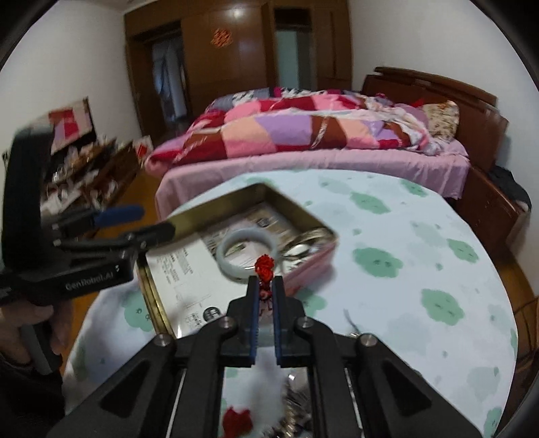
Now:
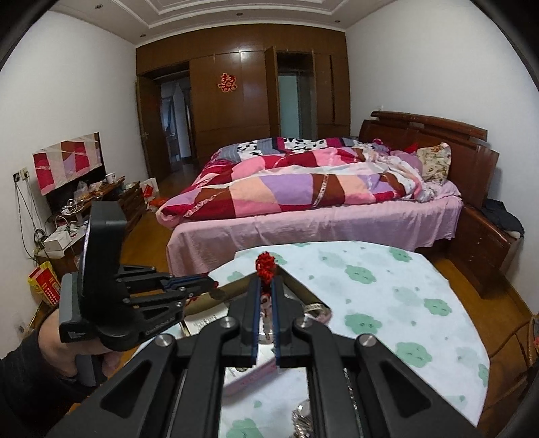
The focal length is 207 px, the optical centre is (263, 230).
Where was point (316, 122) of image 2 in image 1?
[316, 76]
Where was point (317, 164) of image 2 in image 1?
[316, 108]
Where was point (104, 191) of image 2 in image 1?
[95, 153]
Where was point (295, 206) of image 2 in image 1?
[293, 147]
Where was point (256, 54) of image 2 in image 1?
[251, 10]
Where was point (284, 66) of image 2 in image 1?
[282, 22]
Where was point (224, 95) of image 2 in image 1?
[219, 50]
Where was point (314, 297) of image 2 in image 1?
[314, 222]
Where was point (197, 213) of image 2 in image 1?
[186, 157]
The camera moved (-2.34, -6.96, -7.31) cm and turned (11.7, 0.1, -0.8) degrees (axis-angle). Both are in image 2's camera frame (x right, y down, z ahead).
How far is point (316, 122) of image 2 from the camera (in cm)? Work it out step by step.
In image 1: (316, 76)
Lens distortion: too large to triangulate
Estimated depth ≈ 298.2 cm
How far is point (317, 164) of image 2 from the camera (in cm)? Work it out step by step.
In image 1: (316, 108)
Lens distortion: too large to triangulate
Estimated depth ≈ 121.5 cm
